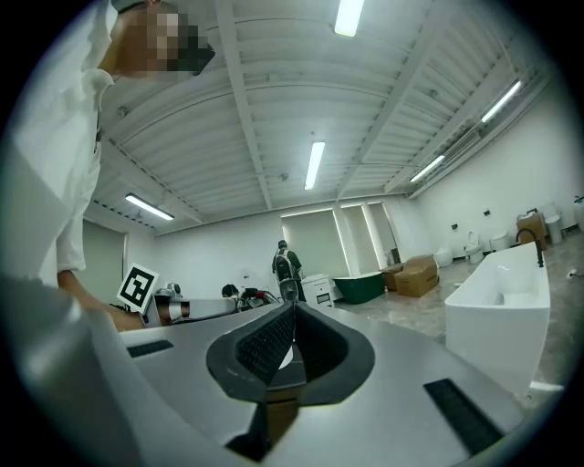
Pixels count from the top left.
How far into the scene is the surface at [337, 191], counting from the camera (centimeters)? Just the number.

363.4

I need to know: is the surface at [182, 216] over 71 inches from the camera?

yes

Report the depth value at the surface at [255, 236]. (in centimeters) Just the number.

351.8

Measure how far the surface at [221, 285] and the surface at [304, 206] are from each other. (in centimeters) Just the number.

308.3

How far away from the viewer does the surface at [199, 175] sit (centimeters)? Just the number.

203.3

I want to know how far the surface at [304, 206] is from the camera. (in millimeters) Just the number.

3883

